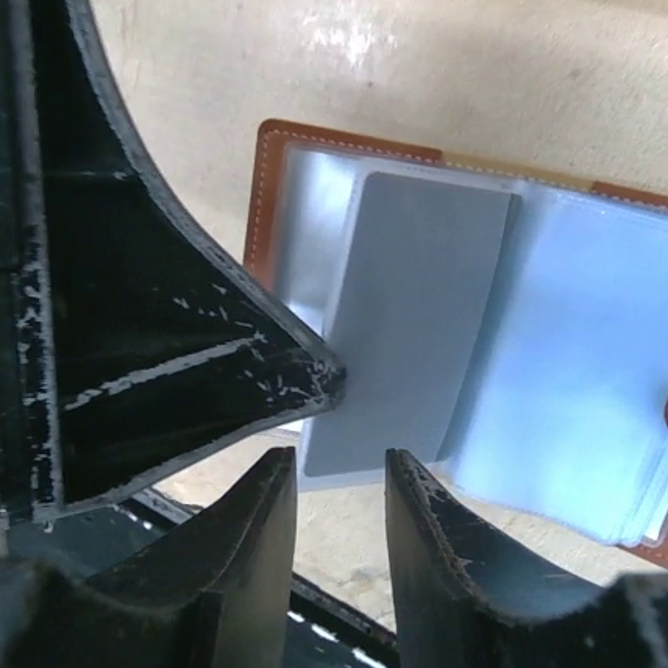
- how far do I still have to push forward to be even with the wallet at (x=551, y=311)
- about 5.7 centimeters
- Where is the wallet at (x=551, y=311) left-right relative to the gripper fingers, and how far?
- right: 6.0 centimeters
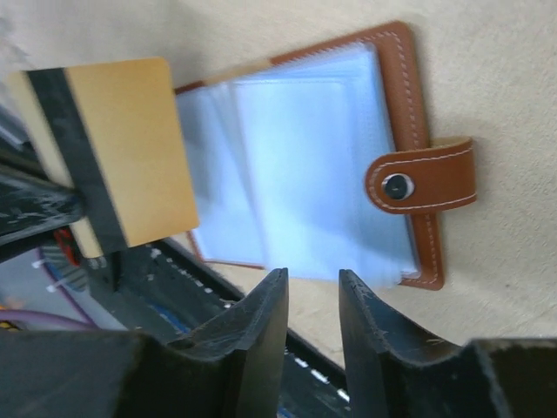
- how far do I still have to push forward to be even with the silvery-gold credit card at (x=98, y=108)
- about 4.8 centimeters
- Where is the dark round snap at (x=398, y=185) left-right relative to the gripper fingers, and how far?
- right: 2.8 centimeters
